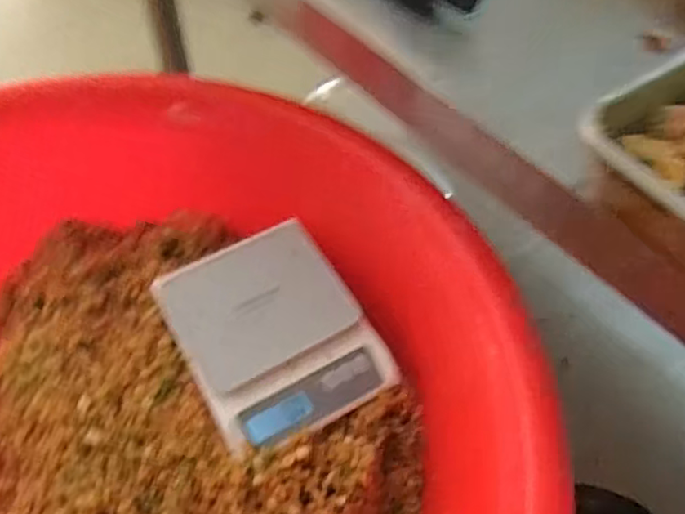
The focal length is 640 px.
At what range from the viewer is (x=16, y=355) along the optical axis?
1.785 ft

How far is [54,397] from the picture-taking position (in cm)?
52.6

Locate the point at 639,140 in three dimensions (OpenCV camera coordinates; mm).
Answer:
(160, -62, 347)

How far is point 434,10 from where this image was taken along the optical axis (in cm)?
47.1

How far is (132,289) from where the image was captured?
0.600m

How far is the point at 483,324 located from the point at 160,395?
0.270 metres

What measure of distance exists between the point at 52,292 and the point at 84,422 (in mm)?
140

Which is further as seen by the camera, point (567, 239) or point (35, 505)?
point (35, 505)

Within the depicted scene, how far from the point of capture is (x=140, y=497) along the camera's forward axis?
49.8 cm

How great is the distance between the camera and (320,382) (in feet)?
1.749

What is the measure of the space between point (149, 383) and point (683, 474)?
2.660 feet

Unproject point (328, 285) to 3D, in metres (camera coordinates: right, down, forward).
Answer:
(-0.012, 0.026, 0.574)

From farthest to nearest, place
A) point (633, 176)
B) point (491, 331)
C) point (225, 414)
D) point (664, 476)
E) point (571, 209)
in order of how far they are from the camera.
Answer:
point (664, 476) > point (225, 414) > point (491, 331) > point (571, 209) > point (633, 176)

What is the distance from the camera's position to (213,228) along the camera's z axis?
0.625 m

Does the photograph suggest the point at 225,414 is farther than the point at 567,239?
Yes

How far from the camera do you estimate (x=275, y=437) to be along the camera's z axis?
508 millimetres

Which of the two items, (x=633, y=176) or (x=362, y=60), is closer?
(x=633, y=176)

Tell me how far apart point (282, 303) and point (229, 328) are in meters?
0.050

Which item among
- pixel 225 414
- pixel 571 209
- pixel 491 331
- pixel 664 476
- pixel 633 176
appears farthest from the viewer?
pixel 664 476

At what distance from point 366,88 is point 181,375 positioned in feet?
0.913

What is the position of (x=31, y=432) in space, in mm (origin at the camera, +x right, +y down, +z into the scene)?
(-250, 141, 515)

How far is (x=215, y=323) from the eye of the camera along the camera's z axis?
1.786ft

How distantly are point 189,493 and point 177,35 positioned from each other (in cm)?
65.1
